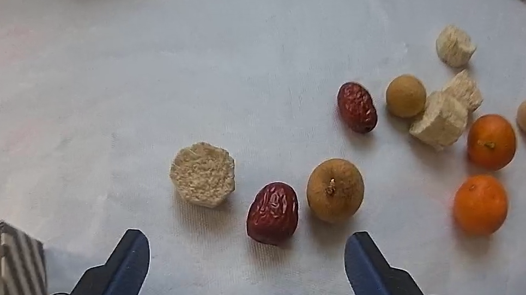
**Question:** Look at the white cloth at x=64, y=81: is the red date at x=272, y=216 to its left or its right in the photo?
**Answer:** Right.

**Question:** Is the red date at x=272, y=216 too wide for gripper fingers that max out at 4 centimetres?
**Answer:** Nope.

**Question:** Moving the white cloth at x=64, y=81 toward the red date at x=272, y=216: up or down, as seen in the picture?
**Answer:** Down.

